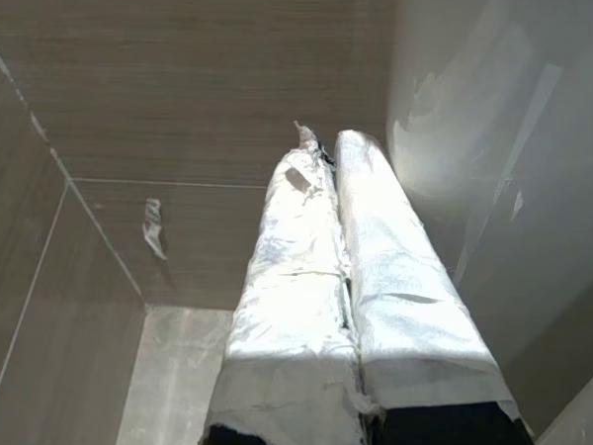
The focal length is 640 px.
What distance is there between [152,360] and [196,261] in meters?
0.203

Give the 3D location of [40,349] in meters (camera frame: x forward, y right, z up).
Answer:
(0.595, -0.242, -0.118)

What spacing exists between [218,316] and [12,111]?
0.349 metres

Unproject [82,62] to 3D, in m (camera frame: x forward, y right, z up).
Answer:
(0.438, -0.151, 0.112)

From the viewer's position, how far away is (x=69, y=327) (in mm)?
650

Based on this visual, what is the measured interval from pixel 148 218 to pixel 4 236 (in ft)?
0.402

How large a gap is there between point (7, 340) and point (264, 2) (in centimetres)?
35.9

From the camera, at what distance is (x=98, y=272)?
2.158 feet

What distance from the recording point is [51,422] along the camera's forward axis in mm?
617

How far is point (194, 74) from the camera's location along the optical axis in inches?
17.33

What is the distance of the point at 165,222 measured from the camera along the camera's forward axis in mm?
585

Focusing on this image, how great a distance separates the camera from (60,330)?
0.632 metres

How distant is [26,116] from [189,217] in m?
0.167

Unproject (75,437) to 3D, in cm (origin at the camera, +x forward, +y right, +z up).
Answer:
(66.0, -23.0, -22.1)

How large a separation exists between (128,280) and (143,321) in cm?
10.8

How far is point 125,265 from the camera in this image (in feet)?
2.118

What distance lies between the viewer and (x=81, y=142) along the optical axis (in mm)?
498

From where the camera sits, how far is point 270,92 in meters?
0.454
